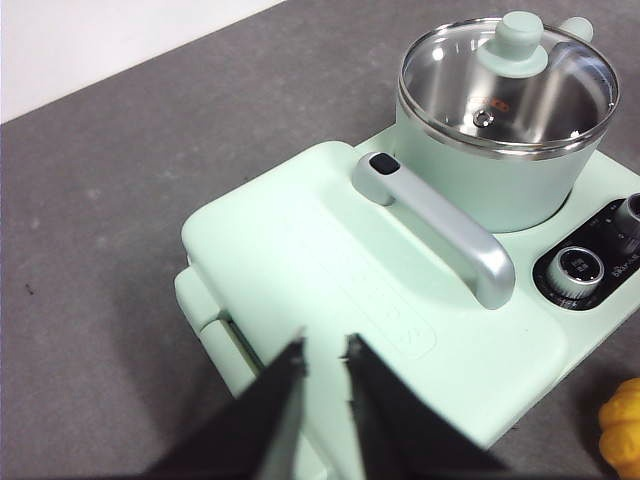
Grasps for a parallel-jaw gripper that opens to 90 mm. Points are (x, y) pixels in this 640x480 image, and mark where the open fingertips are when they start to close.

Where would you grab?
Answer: [[407, 268], [487, 220]]

